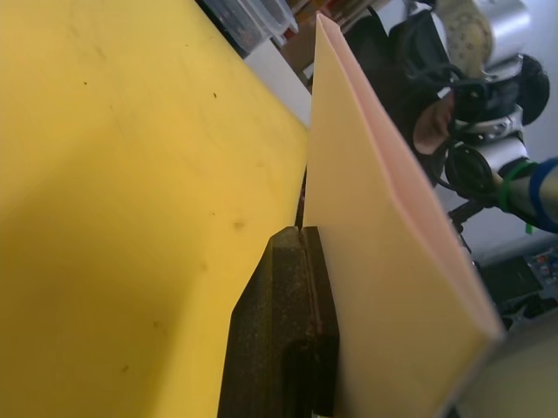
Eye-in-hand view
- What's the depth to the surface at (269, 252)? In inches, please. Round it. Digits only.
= 3
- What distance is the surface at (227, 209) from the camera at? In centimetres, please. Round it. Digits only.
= 23
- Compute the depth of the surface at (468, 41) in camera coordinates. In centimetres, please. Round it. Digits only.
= 31
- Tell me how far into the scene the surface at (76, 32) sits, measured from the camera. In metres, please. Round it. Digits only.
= 0.20
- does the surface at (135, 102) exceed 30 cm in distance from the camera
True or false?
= False.
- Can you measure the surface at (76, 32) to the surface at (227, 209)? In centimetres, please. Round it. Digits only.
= 14
